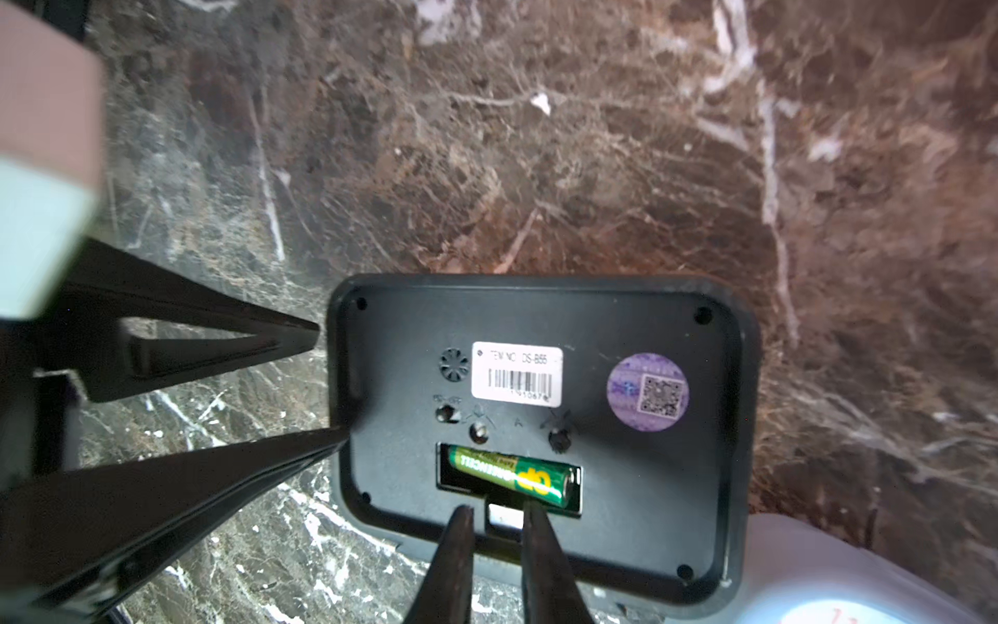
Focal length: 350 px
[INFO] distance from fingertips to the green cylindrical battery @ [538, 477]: 2.3 centimetres.
